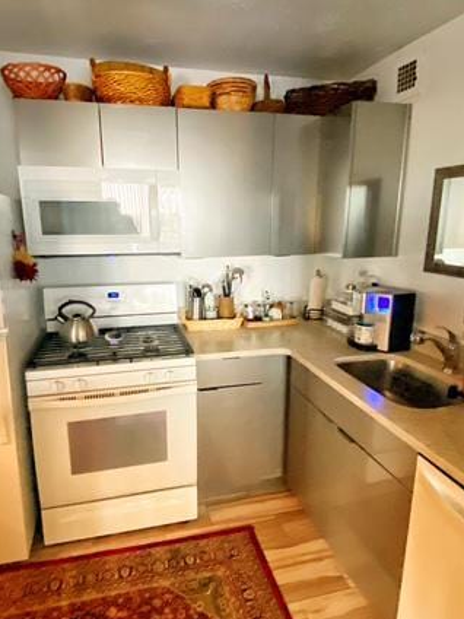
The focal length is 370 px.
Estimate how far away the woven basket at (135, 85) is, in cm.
184.1
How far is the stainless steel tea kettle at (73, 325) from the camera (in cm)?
185.5
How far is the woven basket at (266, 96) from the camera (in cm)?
210.0
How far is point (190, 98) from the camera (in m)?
1.968
